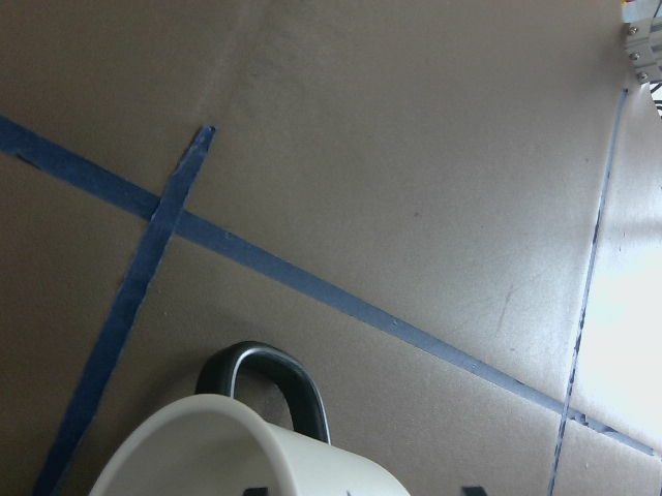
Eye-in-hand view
What depth would a depth sensor at the camera report for pixel (595,460)? Answer: About 18.7 in
Who is nearer to the camera, pixel (274,223) or pixel (593,191)? Answer: Pixel (274,223)
Which of these is closer to the viewer: pixel (47,401) or pixel (581,450)? Answer: Pixel (47,401)
Estimate the camera's range to pixel (237,214). Answer: About 7.9 in
distance pixel (237,214) and pixel (274,223) Answer: About 0.8 in
If I drew a straight line from pixel (47,401) to pixel (581,450), how long would it be? Answer: About 18.3 in
